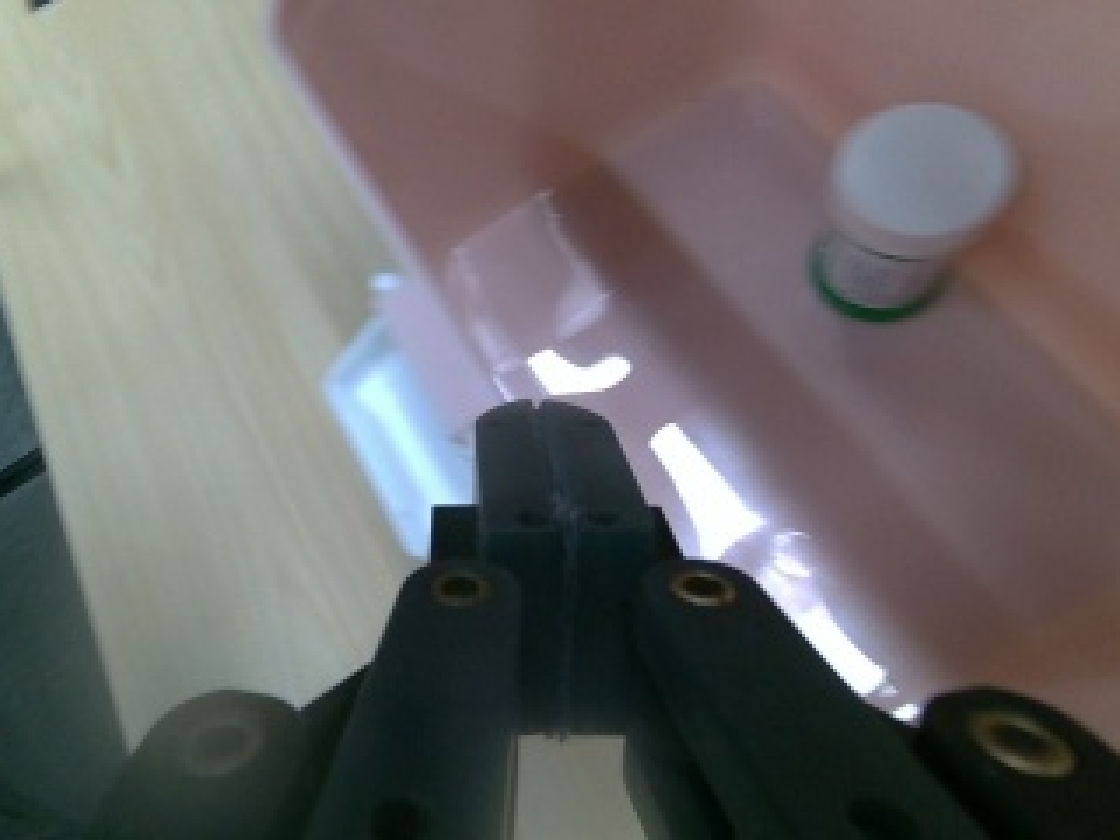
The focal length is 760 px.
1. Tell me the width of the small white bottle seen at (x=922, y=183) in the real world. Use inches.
Roughly 1.6 inches.
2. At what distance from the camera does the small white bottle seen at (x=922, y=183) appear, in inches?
I'd say 7.5 inches.
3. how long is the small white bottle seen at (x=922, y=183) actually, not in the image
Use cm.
That's around 6.3 centimeters.
